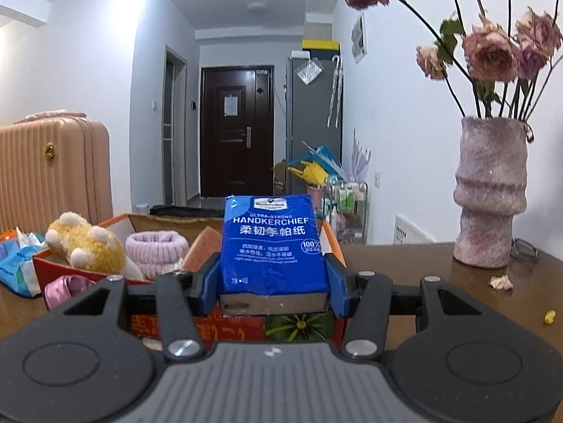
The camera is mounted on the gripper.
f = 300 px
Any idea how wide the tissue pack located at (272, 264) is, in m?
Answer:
About 0.045 m
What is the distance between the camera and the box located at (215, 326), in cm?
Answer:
About 23.2 cm
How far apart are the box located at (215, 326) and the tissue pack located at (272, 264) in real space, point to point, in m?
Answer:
About 0.141 m
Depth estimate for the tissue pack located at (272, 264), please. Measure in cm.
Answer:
About 12.8 cm
